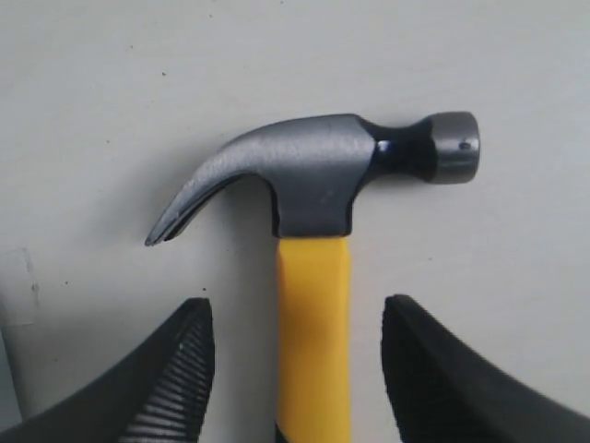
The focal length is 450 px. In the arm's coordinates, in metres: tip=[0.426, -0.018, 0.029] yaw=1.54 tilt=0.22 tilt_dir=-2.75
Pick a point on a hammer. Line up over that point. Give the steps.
Hammer: at (312, 240)
Going straight down, the gripper lands at: (305, 291)
Offset right in the image ~ 0.002 m
Offset up in the image ~ 0.017 m
Image right, in the arm's axes = (cos(yaw), sin(yaw)) = (cos(1.54), sin(1.54)) = (0.031, 1.000)
Image up, in the arm's axes = (-sin(yaw), cos(yaw)) = (-1.000, 0.031)
Move = offset right * image right + offset up * image up = 0.002 * (0.031, 1.000) + 0.017 * (-1.000, 0.031) = (-0.017, 0.003) m
New position = tip + move = (0.426, -0.018) + (-0.017, 0.003) = (0.409, -0.015) m
Distance to move = sqrt((-0.017)**2 + 0.003**2) = 0.017 m
Lined up to begin with (within 0.02 m)? 0.017 < 0.02, so yes
